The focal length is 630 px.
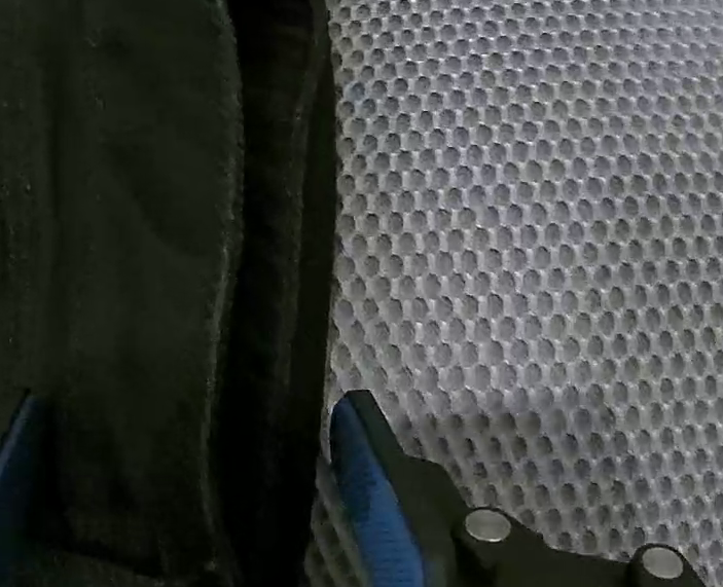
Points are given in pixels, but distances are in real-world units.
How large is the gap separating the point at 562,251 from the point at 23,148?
130 mm

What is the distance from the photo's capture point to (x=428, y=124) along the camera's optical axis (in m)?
0.161

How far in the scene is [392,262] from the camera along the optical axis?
15.4 cm

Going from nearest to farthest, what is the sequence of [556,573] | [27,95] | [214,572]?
[556,573] < [214,572] < [27,95]

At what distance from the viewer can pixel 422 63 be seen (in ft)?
0.539

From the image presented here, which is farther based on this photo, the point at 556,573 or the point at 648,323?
the point at 648,323

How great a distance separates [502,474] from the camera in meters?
0.138

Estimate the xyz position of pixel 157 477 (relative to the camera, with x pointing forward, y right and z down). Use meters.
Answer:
(0.110, -0.036, 0.035)

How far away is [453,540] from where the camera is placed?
0.275ft

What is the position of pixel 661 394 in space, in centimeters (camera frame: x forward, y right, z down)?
(13.6, 7.1, 2.4)

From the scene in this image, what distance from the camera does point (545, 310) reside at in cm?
14.5

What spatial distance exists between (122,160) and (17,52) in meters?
0.052

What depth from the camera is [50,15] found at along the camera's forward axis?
13.2 centimetres

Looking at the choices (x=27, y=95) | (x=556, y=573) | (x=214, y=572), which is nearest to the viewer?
(x=556, y=573)

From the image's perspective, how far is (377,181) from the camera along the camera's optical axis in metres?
0.160

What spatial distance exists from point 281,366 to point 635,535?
9.1 cm

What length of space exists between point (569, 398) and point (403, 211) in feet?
0.198

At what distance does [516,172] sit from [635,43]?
53 mm

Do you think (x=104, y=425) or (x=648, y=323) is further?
(x=648, y=323)

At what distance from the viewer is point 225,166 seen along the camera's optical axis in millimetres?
111

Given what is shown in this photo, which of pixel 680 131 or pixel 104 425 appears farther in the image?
pixel 680 131

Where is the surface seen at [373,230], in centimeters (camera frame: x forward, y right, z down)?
(15.7, 0.3, -1.5)

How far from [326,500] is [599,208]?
93mm
